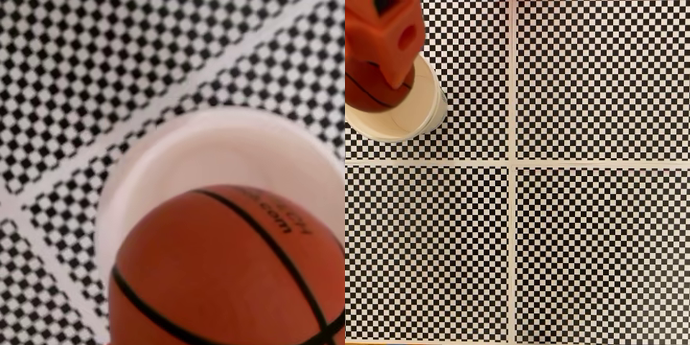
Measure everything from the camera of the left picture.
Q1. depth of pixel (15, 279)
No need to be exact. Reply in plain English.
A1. Depth: 23 centimetres.

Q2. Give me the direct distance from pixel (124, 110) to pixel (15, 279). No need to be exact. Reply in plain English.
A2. Roughly 12 centimetres.

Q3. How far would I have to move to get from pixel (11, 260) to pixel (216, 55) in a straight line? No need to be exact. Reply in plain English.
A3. Just about 18 centimetres.

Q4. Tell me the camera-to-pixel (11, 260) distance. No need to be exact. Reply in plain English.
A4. 23 centimetres, roughly.

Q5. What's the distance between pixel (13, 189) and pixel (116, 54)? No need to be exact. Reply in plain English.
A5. Estimated: 10 centimetres.

